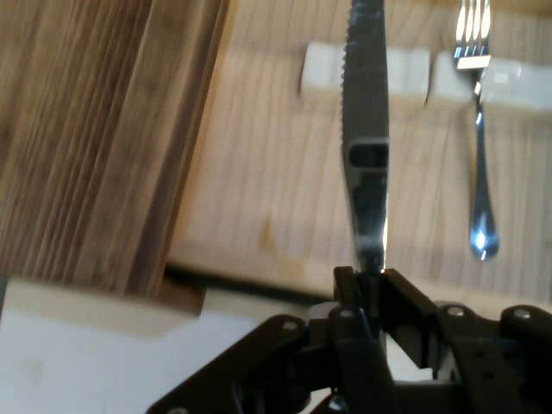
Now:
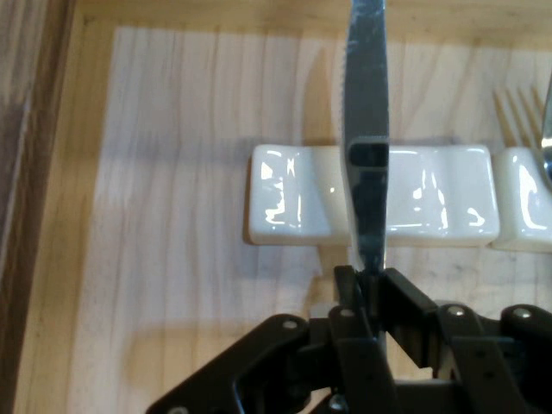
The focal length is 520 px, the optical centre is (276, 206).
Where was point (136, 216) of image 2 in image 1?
[243, 80]
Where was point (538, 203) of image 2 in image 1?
[451, 81]
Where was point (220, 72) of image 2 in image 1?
[294, 12]
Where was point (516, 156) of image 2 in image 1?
[443, 57]
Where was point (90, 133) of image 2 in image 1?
[223, 38]
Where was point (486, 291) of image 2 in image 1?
[422, 127]
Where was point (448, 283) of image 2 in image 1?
[403, 122]
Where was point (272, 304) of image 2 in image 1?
[309, 127]
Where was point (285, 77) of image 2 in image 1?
[329, 16]
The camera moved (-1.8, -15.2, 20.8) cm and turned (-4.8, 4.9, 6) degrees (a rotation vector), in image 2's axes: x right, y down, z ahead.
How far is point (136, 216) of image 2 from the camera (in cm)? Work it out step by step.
In image 1: (243, 80)
Lens distortion: small
With the camera's turn undone = (243, 80) rotated by (4.8, -4.9, -6) degrees = (181, 38)
Shift in y = 38 - 216 = -178 px
Pixels from centre = 38 - 206 = -168 px
Depth = (focal length · move down - pixels from centre · move ahead) / shift = (520 · (-15.2) - (-168) · 20.8) / (-178) = (-7904 - (-3494.4)) / (-178) = -4409.6 / (-178) = 24.8 cm
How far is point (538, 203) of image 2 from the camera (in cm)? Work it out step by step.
In image 1: (451, 81)
Lens distortion: small
With the camera's turn undone = (451, 81) rotated by (4.8, -4.9, -6) degrees = (390, 22)
Shift in y = 22 - 203 = -181 px
Pixels from centre = 22 - 206 = -184 px
Depth = (focal length · move down - pixels from centre · move ahead) / shift = (520 · (-15.2) - (-184) · 20.8) / (-181) = (-7904 - (-3827.2)) / (-181) = -4076.8 / (-181) = 22.5 cm
